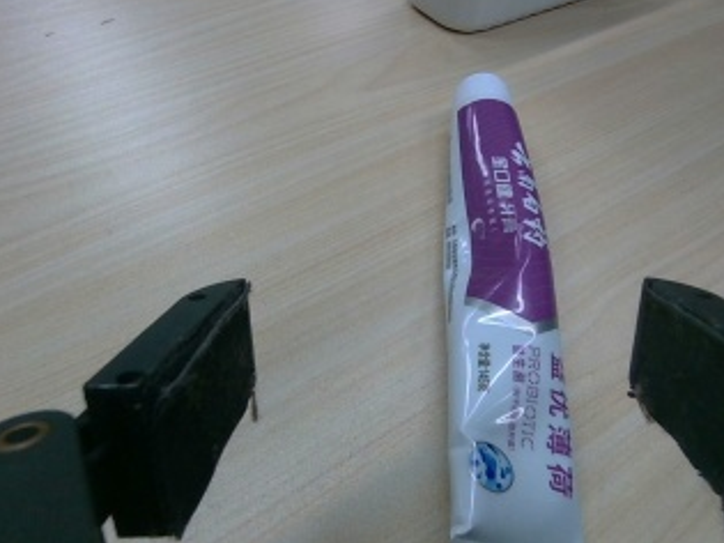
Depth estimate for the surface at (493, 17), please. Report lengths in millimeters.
293
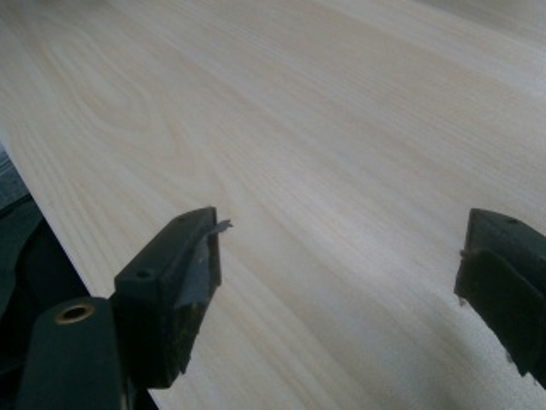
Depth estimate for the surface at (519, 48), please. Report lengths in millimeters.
169
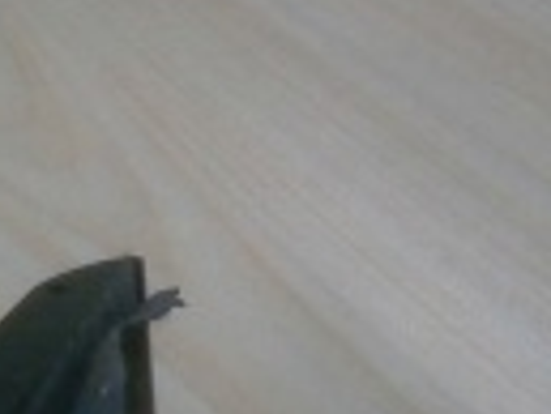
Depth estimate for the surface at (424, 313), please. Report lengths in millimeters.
141
